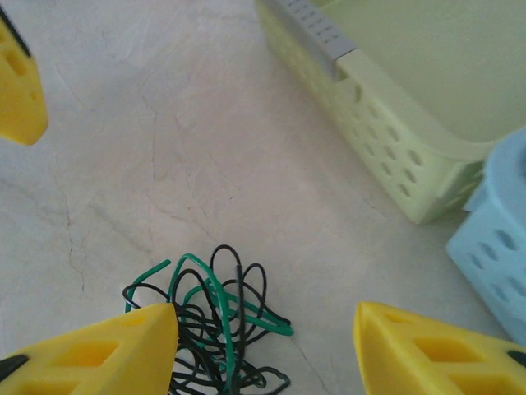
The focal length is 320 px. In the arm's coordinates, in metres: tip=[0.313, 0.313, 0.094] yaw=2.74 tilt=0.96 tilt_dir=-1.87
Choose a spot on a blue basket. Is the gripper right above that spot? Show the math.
Blue basket: at (486, 248)
Going straight down, the gripper lands at: (288, 341)
Gap right in the image ≈ 0.084 m
Gap up in the image ≈ 0.029 m
Image right, in the arm's axes = (cos(yaw), sin(yaw)) = (cos(2.74), sin(2.74)) = (-0.920, 0.391)
Image up, in the arm's axes = (-sin(yaw), cos(yaw)) = (-0.391, -0.920)
Move = gap right * image right + gap up * image up = 0.084 * (-0.920, 0.391) + 0.029 * (-0.391, -0.920) = (-0.089, 0.006) m
New position = tip + move = (0.313, 0.313) + (-0.089, 0.006) = (0.224, 0.319) m
Length of the move = sqrt((-0.089)^2 + 0.006^2) = 0.089 m
Lined up (within 0.02 m)? 0.089 >= 0.02, so no
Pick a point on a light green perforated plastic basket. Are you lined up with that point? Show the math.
Light green perforated plastic basket: at (428, 90)
Going straight down, the gripper lands at: (288, 341)
Gap right in the image ≈ 0.100 m
Gap up in the image ≈ 0.146 m
Image right, in the arm's axes = (cos(yaw), sin(yaw)) = (cos(2.74), sin(2.74)) = (-0.920, 0.391)
Image up, in the arm's axes = (-sin(yaw), cos(yaw)) = (-0.391, -0.920)
Move = gap right * image right + gap up * image up = 0.100 * (-0.920, 0.391) + 0.146 * (-0.391, -0.920) = (-0.149, -0.095) m
New position = tip + move = (0.313, 0.313) + (-0.149, -0.095) = (0.164, 0.218) m
Length of the move = sqrt((-0.149)^2 + (-0.095)^2) = 0.177 m
Lined up (within 0.02 m)? 0.177 >= 0.02, so no
